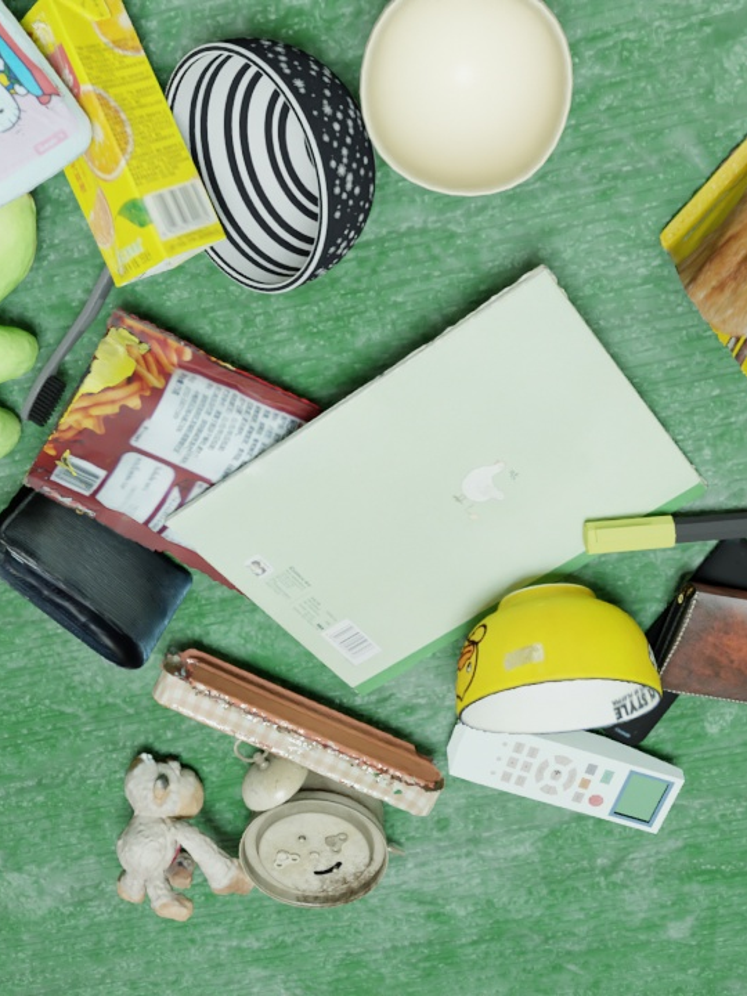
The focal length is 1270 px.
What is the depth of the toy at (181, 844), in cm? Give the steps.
Opposite edges: (177, 759), (177, 920)
True size across the view ≈ 10.4 cm
Size in pixels = 920 - 759 = 161 px
Distance = focal length · true size / size in pixels = 1270 · 10.4 / 161 = 82.0 cm
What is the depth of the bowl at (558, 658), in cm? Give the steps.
Opposite edges: (456, 672), (659, 672)
True size across the view ≈ 11.8 cm
Size in pixels = 659 - 456 = 203 px
Distance = focal length · true size / size in pixels = 1270 · 11.8 / 203 = 73.8 cm
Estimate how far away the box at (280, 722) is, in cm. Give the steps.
Opposite edges: (161, 666), (441, 790)
True size across the view ≈ 18.6 cm
Size in pixels = √((441 - 161)² + (790 - 666)²) = 306 px
Distance = focal length · true size / size in pixels = 1270 · 18.6 / 306 = 77.2 cm
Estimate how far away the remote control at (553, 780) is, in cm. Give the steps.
Opposite edges: (450, 735), (675, 799)
True size across the view ≈ 14.7 cm
Size in pixels = √((675 - 450)² + (799 - 735)²) = 234 px
Distance = focal length · true size / size in pixels = 1270 · 14.7 / 234 = 79.8 cm
